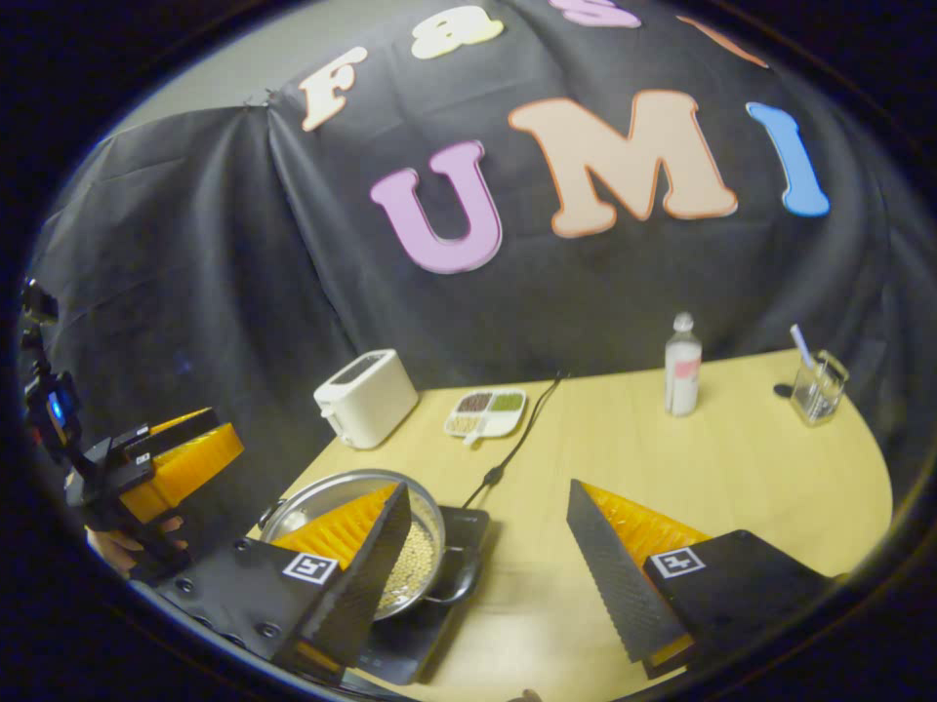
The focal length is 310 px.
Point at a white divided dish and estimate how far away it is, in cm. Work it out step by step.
Location: (485, 412)
Endpoints: (443, 424), (526, 405)
Size in the image = sqrt((526 - 443)**2 + (424 - 405)**2) = 85 px
Actual size ~ 17.0 cm
Distance = focal length * actual size / size in the image = 310 * 17.0 / 85 = 62.0 cm
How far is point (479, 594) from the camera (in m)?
0.272
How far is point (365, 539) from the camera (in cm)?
9.0
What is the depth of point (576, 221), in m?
0.521
